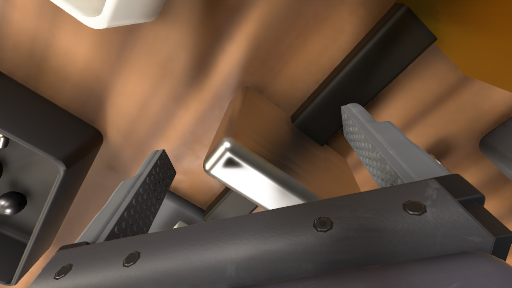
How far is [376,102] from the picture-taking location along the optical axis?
187 mm

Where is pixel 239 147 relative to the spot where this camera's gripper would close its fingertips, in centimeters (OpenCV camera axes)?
(-0.5, 0.3, -4.5)

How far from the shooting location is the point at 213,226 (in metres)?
0.068

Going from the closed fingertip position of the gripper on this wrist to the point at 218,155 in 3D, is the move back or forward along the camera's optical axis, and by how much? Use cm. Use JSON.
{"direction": "back", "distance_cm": 4.4}

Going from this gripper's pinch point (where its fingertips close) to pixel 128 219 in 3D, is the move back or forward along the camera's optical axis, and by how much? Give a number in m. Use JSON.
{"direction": "back", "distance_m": 0.044}

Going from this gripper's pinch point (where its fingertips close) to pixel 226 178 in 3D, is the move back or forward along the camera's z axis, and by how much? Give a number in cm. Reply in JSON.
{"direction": "back", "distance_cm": 3.8}

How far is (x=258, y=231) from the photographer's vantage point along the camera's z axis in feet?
0.205

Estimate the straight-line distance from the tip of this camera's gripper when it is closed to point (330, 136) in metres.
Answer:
0.063

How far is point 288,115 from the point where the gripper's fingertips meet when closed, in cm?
5.3

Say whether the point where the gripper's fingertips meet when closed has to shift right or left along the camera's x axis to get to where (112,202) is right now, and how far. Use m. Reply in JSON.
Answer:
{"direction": "left", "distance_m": 0.066}

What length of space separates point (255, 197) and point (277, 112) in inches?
3.00

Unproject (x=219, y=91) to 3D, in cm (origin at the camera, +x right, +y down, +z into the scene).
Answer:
(-2.8, -4.0, 19.0)

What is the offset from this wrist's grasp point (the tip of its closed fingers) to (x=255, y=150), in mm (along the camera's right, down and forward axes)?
(2, 4, -40)

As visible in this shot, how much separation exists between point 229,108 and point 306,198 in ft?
0.245

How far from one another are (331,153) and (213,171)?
0.109 metres

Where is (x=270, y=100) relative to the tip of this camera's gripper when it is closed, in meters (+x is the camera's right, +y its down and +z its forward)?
(0.013, -0.032, 0.035)

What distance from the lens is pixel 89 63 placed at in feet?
0.610

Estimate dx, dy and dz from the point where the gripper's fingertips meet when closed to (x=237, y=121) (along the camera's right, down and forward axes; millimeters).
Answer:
(-7, -10, -29)

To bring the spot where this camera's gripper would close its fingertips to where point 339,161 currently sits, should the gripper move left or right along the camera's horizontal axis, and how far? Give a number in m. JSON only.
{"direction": "right", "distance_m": 0.066}

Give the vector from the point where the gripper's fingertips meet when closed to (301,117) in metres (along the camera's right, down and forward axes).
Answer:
(0.035, -0.018, 0.022)
